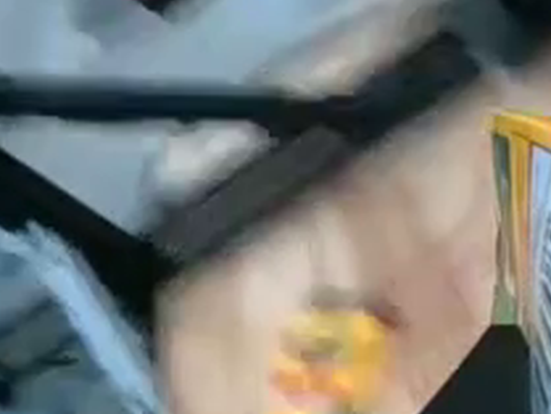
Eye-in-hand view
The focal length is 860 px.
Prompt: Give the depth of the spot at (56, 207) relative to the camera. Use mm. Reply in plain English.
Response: In camera coordinates, the spot at (56, 207) has a depth of 632 millimetres.

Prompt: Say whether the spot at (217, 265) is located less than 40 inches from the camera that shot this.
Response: Yes.

